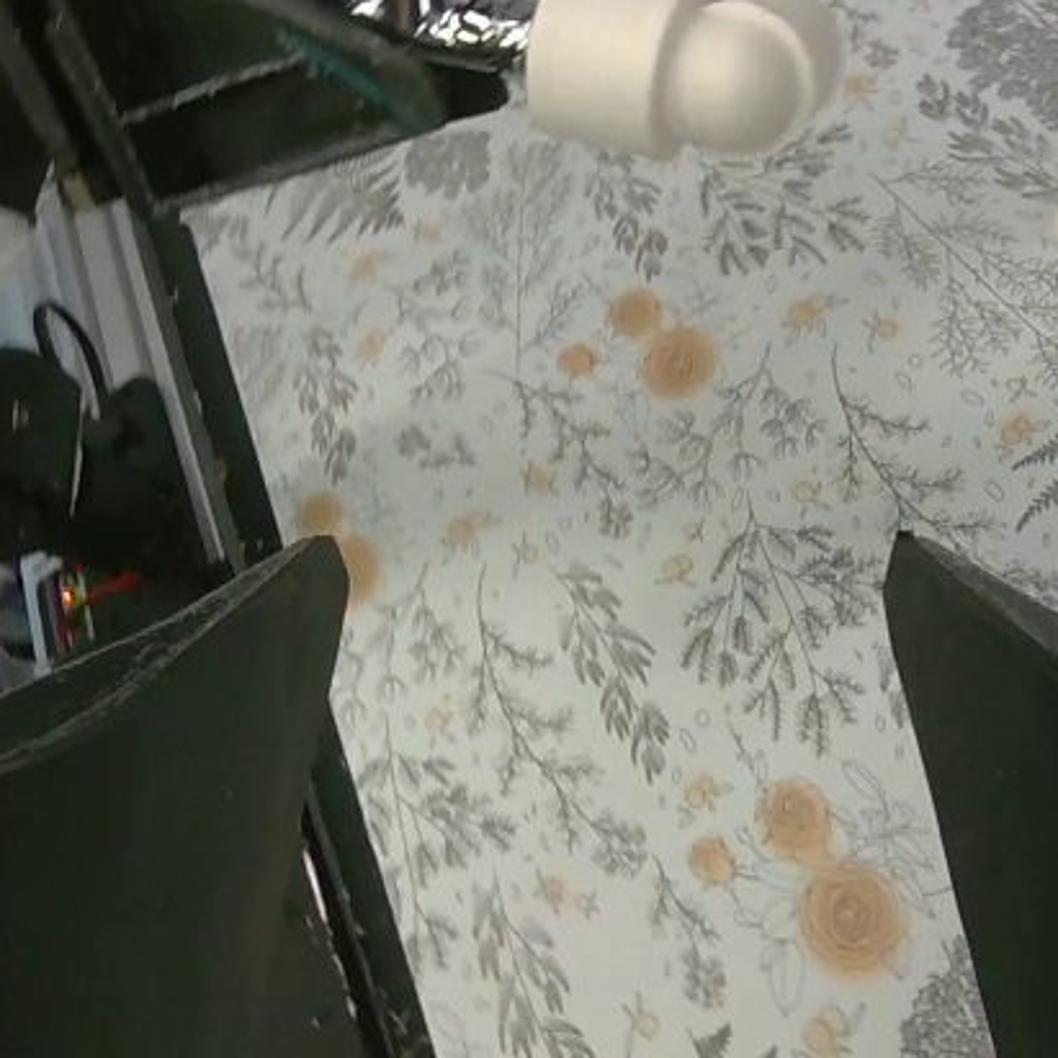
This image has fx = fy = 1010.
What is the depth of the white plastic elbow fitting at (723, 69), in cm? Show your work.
Actual span ≈ 6.3 cm
Edges: (529, 54), (835, 78)
Span in the image = √((835 - 529)² + (78 - 54)²) = 307 px
Depth = focal length · actual span / span in the image = 1010 · 6.3 / 307 = 20.7 cm
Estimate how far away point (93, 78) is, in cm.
23.5
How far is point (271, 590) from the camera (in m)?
0.120
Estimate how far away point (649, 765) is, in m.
0.433
